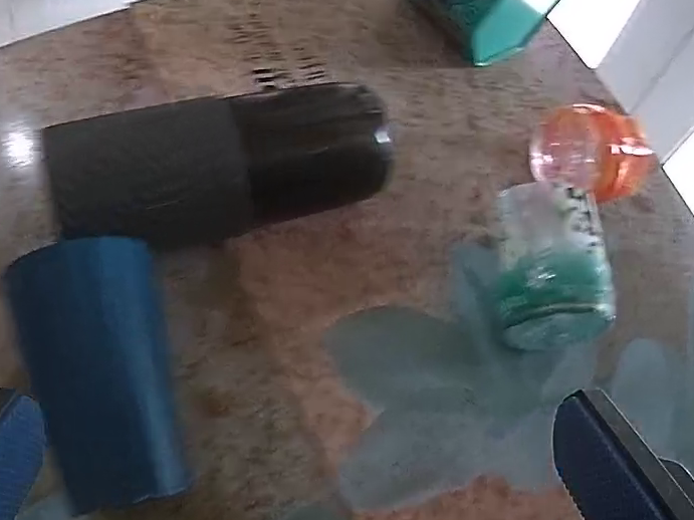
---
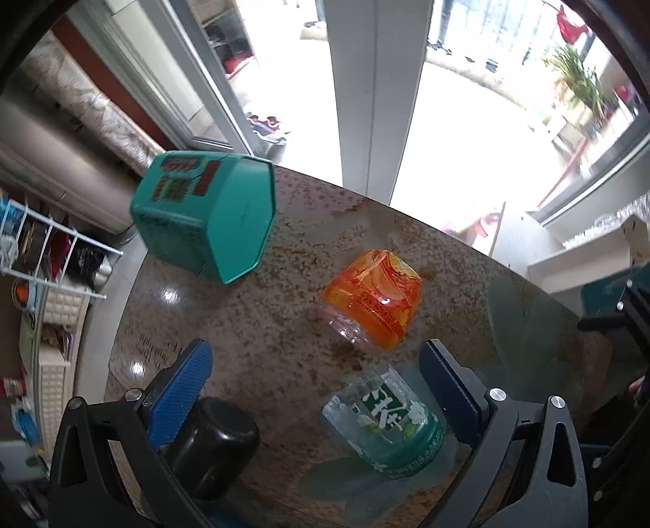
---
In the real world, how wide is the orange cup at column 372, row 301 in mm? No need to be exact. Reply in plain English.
The real-world width of the orange cup at column 372, row 301 is close to 57 millimetres.
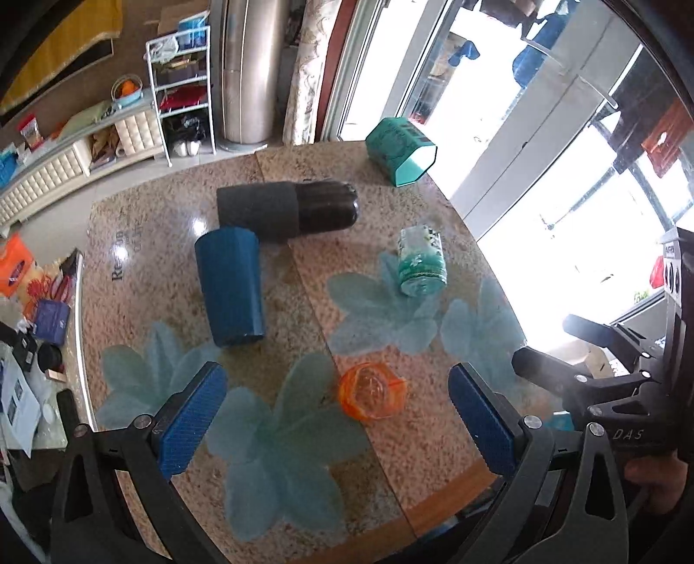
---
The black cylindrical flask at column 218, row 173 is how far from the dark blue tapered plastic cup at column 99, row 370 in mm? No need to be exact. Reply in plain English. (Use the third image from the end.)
The segment joining the dark blue tapered plastic cup at column 99, row 370 and the black cylindrical flask at column 218, row 173 has a length of 106 millimetres.
